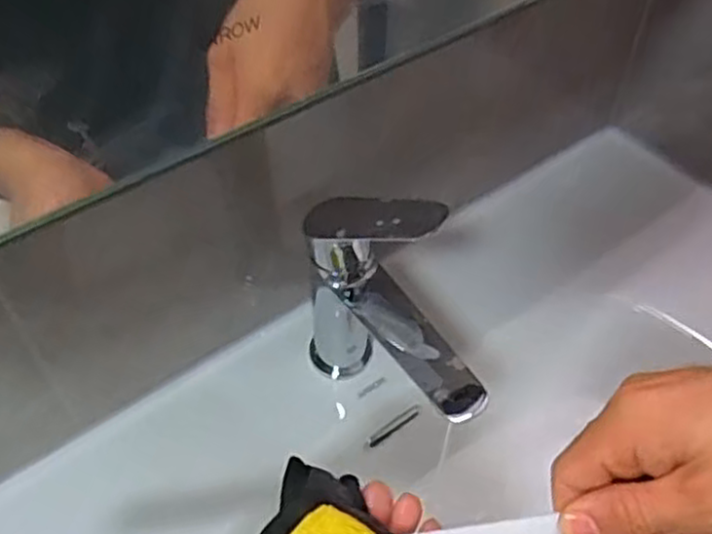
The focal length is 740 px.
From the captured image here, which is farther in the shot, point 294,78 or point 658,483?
point 294,78

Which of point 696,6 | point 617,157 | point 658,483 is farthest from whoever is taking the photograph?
point 617,157

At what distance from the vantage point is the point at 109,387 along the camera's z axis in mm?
550

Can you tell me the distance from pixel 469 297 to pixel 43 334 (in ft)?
1.18

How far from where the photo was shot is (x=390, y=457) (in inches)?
26.08

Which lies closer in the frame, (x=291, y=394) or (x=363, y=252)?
(x=363, y=252)

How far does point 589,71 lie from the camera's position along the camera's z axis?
2.343ft

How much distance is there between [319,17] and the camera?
0.46 m

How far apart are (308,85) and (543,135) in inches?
14.38

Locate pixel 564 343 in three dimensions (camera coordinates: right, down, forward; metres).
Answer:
(0.187, 0.069, 0.663)

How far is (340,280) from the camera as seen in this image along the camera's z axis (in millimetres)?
496

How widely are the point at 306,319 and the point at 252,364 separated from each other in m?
0.06

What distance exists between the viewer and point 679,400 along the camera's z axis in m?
0.28

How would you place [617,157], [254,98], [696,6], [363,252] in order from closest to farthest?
[254,98] < [363,252] < [696,6] < [617,157]

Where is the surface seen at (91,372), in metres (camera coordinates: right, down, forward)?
(-0.190, 0.076, 0.531)

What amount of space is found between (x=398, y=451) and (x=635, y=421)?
0.39 meters

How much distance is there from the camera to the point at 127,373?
55.5cm

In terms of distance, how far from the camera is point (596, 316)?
66.3cm

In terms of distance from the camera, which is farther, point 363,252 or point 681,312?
point 681,312

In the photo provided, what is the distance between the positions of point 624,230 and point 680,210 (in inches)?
2.38

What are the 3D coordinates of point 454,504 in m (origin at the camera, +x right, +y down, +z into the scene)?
(0.088, 0.212, 0.660)

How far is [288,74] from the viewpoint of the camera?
0.45 meters

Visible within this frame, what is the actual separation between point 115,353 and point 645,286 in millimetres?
461
